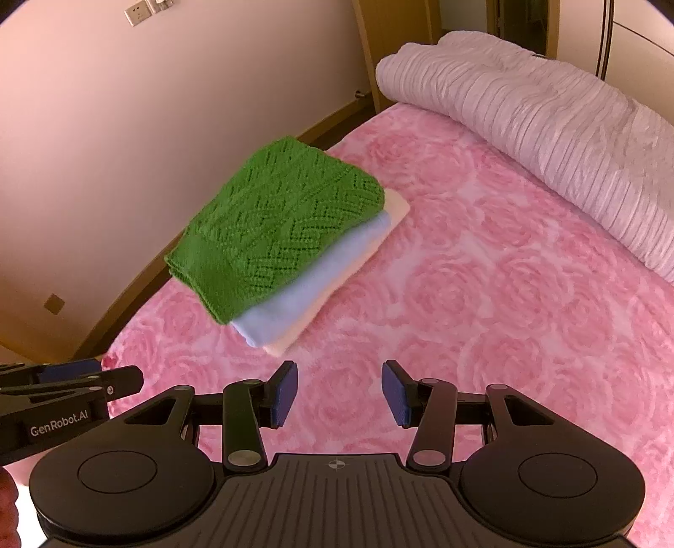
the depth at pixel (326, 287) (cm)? 43.3 centimeters.
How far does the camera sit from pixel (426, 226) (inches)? 19.8 inches.
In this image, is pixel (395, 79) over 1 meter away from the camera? No.
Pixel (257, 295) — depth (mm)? 371 millimeters.
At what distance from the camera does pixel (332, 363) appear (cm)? 42.6 centimeters.
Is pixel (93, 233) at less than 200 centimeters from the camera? Yes.
